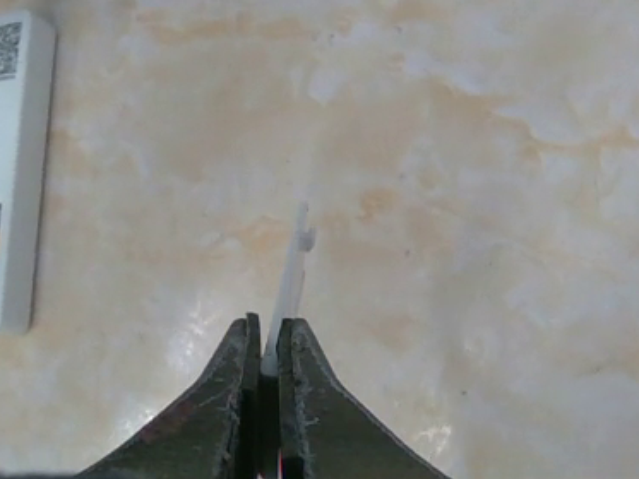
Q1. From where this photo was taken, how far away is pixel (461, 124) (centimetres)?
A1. Approx. 28.1 centimetres

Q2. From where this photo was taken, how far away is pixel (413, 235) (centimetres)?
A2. Approx. 27.9 centimetres

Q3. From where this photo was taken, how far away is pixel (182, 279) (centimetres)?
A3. Approx. 30.6 centimetres

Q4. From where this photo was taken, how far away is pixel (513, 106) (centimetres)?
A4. Approx. 27.7 centimetres

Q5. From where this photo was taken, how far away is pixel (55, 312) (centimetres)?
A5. Approx. 32.3 centimetres

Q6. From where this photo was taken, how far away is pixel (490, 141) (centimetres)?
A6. Approx. 27.7 centimetres

